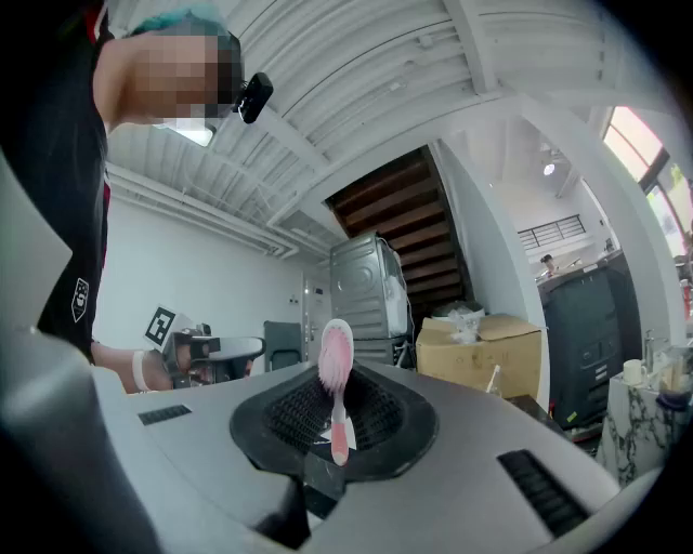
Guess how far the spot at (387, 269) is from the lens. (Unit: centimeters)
124.7
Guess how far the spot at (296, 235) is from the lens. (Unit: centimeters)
225.9
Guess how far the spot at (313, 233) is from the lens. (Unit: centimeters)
245.6
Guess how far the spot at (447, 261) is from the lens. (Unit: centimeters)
203.9
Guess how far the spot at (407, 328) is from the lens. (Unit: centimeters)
120.9
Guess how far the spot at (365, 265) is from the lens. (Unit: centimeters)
125.6
